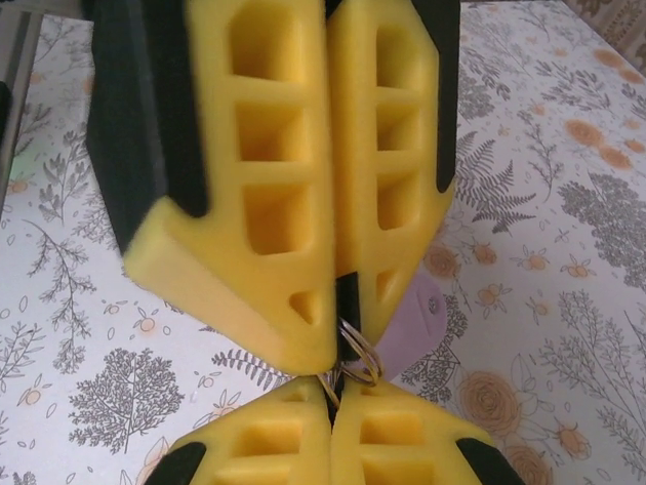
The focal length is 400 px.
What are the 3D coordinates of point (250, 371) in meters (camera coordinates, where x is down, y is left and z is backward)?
(0.082, 0.046, -0.253)

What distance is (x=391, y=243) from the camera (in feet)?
0.235

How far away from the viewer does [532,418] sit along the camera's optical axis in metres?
0.255

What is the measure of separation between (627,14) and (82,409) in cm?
77.4

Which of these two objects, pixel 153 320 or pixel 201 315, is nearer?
pixel 201 315

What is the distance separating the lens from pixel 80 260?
28.3cm

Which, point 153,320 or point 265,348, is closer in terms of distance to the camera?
point 265,348

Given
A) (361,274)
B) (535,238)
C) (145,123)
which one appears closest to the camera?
(145,123)

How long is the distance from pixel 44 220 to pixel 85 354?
0.116 meters

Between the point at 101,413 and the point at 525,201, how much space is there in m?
0.365

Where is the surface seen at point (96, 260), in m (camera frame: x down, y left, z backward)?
(0.013, 0.161, -0.284)

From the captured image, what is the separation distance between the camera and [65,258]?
0.283 meters

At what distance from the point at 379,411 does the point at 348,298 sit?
0.071 feet

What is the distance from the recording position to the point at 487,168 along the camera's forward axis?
14.92 inches

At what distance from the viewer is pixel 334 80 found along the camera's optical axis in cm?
6.7

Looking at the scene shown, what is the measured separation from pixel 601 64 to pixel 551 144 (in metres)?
0.205

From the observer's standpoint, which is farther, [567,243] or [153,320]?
[567,243]

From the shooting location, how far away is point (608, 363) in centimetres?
28.1

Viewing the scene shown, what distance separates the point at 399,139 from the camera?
75mm

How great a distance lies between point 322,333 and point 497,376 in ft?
0.811

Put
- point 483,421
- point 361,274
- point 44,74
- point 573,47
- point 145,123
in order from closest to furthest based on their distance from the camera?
point 145,123
point 361,274
point 483,421
point 44,74
point 573,47

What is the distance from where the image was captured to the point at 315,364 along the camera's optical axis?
67 mm

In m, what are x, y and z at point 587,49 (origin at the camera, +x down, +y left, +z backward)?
(-0.257, -0.352, -0.526)
